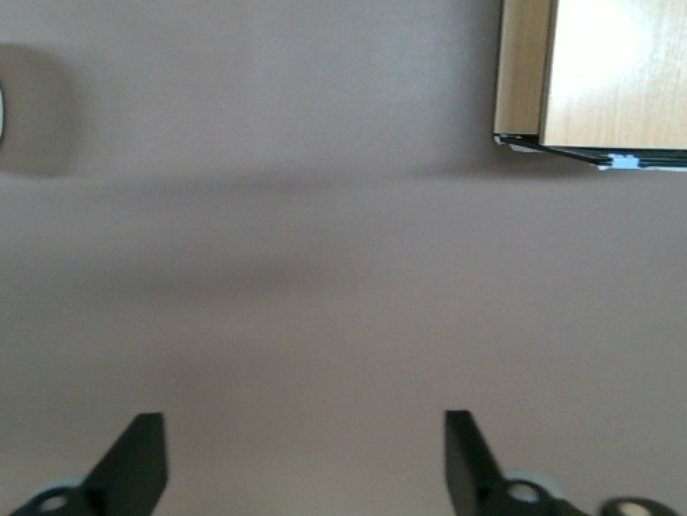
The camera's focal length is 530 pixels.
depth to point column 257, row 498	68.7cm
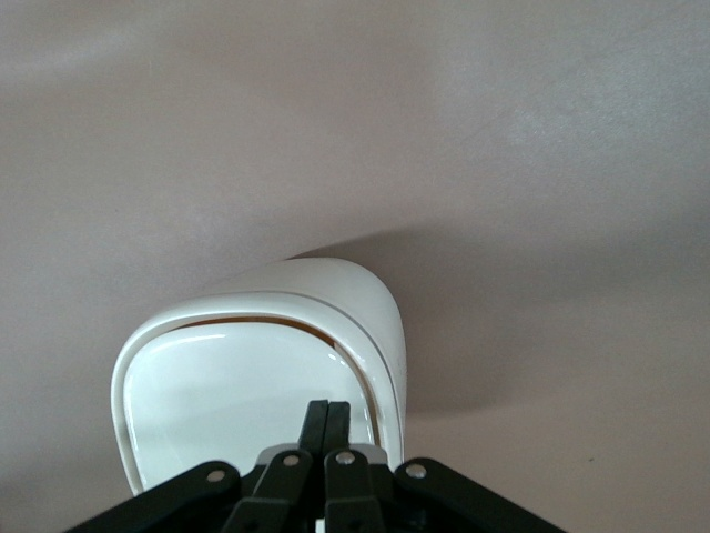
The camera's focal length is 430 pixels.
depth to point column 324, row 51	27.6cm
